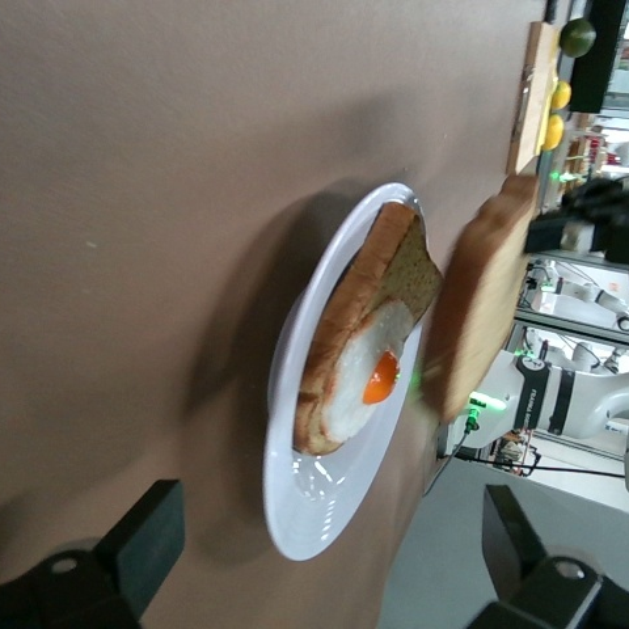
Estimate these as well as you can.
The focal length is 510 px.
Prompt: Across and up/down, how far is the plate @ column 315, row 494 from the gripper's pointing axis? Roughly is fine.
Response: 0.02 m left; 0.05 m down

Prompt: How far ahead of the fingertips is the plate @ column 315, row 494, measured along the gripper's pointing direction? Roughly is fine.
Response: 0.13 m

